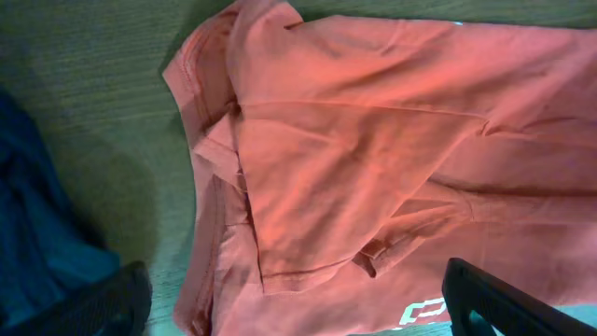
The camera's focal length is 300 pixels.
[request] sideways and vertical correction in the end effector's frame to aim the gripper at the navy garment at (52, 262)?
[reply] left 16.5 centimetres, down 7.3 centimetres
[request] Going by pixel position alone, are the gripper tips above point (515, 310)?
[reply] yes
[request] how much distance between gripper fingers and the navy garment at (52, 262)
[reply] roughly 19.8 centimetres
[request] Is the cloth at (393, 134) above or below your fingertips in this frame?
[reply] above
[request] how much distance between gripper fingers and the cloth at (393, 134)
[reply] roughly 17.2 centimetres
